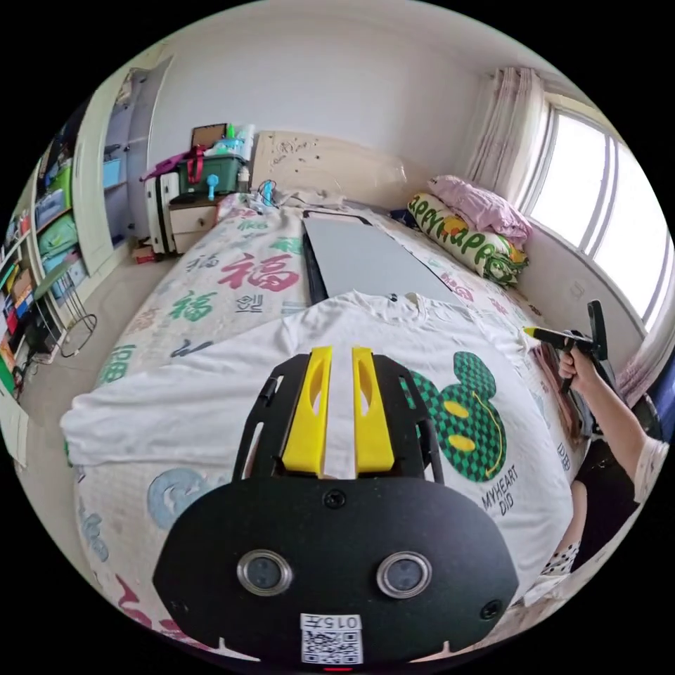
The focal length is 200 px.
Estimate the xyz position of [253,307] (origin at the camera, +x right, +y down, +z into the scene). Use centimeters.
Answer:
(-21.4, -9.2, 46.2)

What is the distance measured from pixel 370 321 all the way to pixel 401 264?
48.3 centimetres

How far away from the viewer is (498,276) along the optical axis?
123.7cm

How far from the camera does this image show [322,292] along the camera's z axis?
21.33 inches

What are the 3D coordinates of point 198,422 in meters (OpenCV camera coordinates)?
(-0.226, 0.126, 0.255)

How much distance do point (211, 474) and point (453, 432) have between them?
41.1 centimetres

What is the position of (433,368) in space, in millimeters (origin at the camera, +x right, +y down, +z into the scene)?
(212, 53, 412)

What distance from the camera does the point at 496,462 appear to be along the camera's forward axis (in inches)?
10.83

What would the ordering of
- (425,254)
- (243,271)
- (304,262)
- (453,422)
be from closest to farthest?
(453,422) < (243,271) < (304,262) < (425,254)

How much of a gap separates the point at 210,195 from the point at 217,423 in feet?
6.675

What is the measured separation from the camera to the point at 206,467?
0.215 m

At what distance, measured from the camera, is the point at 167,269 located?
1373mm

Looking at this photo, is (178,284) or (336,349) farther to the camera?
(178,284)

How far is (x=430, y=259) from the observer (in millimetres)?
1079

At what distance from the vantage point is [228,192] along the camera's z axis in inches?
54.10

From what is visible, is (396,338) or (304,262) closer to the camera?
(396,338)

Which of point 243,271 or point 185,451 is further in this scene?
point 243,271

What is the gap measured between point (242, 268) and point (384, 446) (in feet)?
2.260

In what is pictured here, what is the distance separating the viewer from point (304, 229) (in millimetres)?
976

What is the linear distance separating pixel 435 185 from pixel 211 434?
7.842ft

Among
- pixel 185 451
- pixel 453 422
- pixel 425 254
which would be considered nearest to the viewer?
pixel 185 451

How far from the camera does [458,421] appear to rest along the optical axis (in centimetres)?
33.0

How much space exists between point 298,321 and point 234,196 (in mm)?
1591
